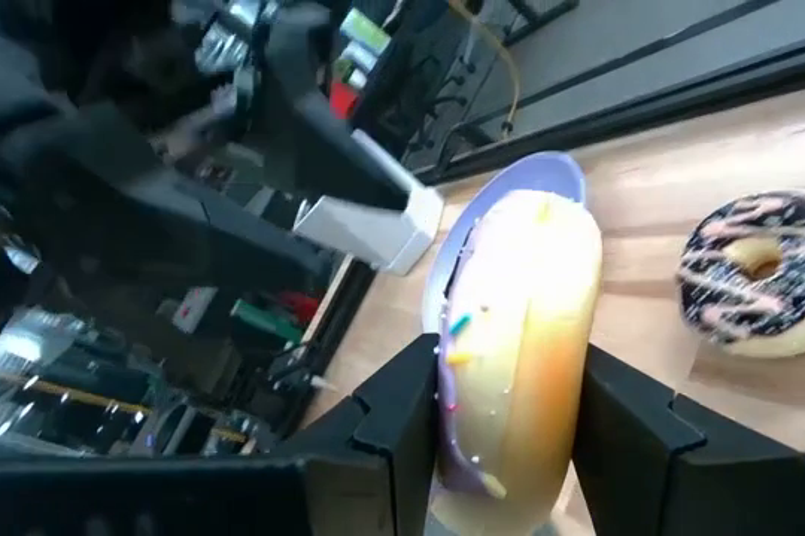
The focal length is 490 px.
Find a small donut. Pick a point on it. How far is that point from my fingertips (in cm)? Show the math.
Where the fingertips would meet: at (504, 352), depth: about 10.9 cm
Small donut: at (781, 259), depth: about 21.3 cm
Ahead = object depth - fingertip depth = 21.3 - 10.9 = 10.4 cm
Right of the fingertips: about 13.3 cm
Down from the fingertips: about -2.3 cm
Straight-line distance = sqrt(ahead^2 + right^2 + down^2) = sqrt(10.4^2 + 13.3^2 + (-2.3)^2) = 17.0 cm
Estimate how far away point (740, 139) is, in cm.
29.8
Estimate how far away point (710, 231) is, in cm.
24.5
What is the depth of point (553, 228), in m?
0.091
